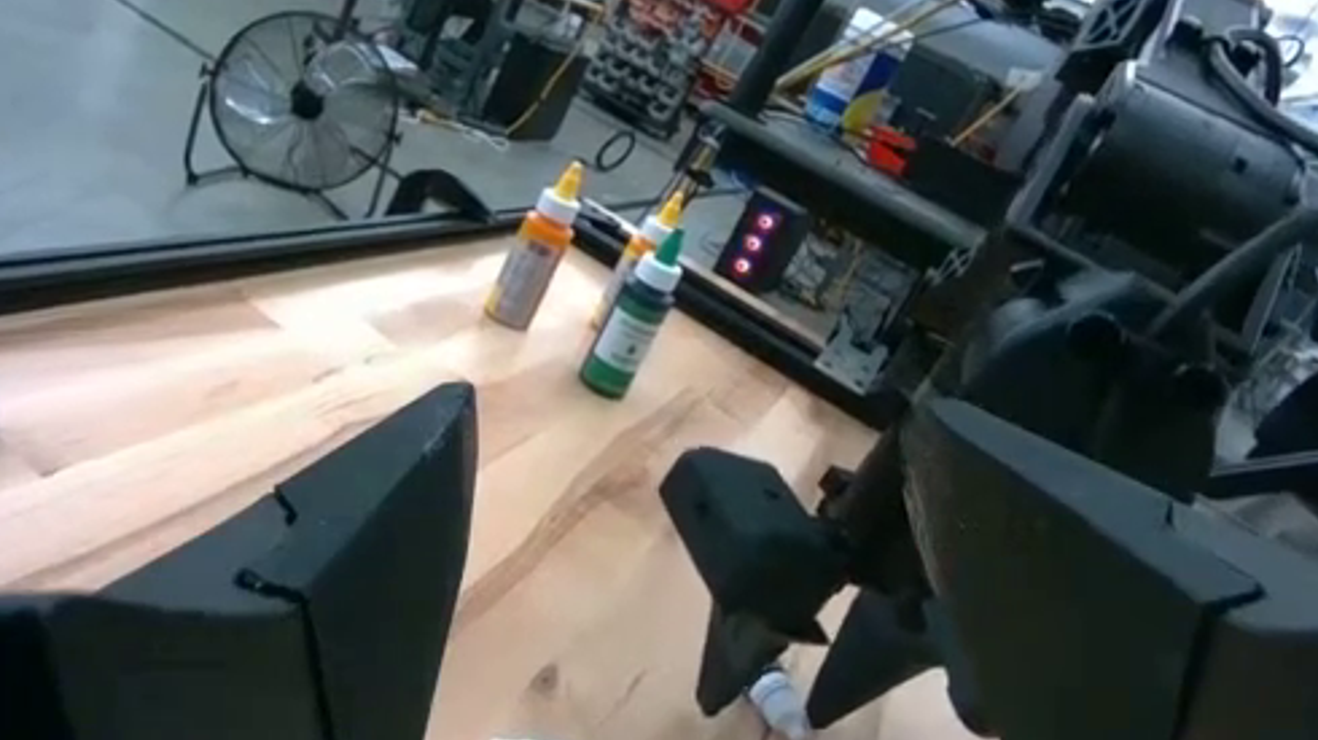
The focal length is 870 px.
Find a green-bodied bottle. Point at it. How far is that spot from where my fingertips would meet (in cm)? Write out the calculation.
Where the fingertips would meet: pixel (701, 428), depth ≈ 11.0 cm
Green-bodied bottle: pixel (646, 294), depth ≈ 56.4 cm
Forward = object depth − fingertip depth = 56.4 − 11.0 = 45.4 cm
Right of the fingertips ≈ 0.7 cm
Down from the fingertips ≈ -0.7 cm
Distance = √(forward² + right² + down²) = √(45.4² + 0.7² + (-0.7)²) = 45.4 cm
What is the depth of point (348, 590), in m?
0.063
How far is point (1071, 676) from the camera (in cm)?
7.6
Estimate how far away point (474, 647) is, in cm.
33.2
